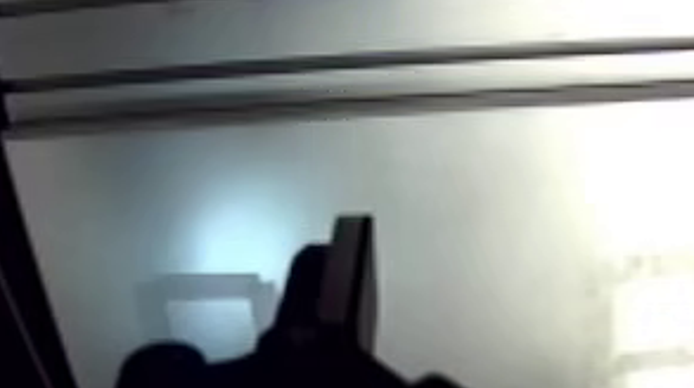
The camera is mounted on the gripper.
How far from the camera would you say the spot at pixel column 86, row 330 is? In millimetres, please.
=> Close to 619 mm.
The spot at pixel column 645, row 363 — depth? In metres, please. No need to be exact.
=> Close to 0.60 m.
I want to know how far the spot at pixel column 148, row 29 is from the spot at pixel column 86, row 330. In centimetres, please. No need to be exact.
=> The distance is about 22 cm.
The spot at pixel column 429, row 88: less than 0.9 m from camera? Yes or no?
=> yes
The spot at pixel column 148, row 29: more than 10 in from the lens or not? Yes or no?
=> yes
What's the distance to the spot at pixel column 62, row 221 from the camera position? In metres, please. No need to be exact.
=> The spot at pixel column 62, row 221 sits about 0.58 m away.
